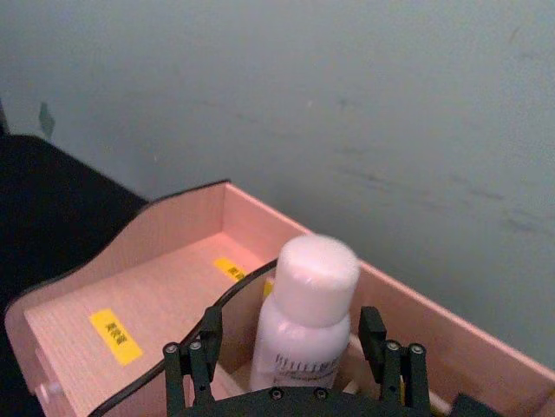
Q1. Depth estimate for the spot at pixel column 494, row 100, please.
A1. 23.6 centimeters

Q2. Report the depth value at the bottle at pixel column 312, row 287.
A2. 13.4 centimeters

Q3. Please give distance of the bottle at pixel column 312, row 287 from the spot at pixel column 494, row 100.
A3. 20.2 centimeters

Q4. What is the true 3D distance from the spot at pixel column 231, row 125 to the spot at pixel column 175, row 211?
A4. 14.3 centimeters

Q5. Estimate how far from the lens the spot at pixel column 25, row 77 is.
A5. 65.6 centimeters

